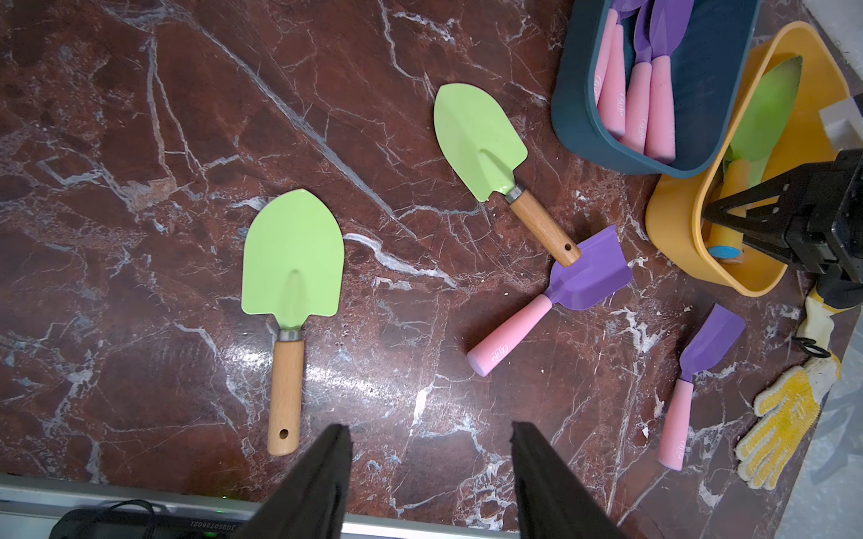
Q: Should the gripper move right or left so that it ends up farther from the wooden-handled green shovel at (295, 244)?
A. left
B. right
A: B.
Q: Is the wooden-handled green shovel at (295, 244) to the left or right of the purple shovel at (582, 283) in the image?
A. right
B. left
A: B.
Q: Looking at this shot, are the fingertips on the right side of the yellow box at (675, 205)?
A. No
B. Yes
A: A.
